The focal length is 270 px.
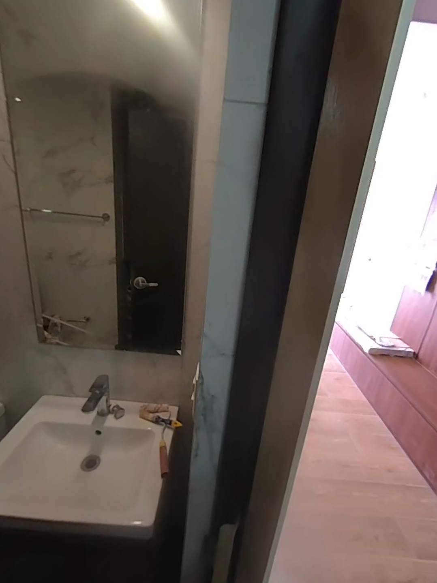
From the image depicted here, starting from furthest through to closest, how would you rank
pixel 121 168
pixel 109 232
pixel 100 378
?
pixel 109 232 → pixel 121 168 → pixel 100 378

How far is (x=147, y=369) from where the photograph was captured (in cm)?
116.0

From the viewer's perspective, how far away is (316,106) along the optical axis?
11.01 inches

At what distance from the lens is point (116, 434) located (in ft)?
3.392

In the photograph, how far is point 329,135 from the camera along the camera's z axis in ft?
0.935

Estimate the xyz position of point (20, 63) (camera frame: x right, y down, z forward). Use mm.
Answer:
(-1032, -1184, 1421)

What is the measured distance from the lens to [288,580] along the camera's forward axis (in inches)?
51.93

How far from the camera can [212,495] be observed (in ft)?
1.651

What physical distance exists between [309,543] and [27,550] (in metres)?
1.329

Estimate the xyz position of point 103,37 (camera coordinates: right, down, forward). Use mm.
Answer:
(-654, -1444, 1554)

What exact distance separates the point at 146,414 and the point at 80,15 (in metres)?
2.016

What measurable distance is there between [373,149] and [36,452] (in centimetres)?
124.1

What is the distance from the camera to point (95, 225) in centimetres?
225.4

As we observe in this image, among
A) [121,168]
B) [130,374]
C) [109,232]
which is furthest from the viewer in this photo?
[109,232]

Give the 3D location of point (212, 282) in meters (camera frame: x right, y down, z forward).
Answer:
(-0.008, -0.012, 0.372)

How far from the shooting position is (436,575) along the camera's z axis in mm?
1353

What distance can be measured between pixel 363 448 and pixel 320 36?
109.53 inches

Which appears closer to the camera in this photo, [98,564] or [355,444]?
[98,564]

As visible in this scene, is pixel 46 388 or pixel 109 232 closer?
pixel 46 388

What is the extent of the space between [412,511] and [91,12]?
332.3cm

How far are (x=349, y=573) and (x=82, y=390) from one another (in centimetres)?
161.1

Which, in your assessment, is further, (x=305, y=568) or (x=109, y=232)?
(x=109, y=232)

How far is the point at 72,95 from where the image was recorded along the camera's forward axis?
1.807 metres
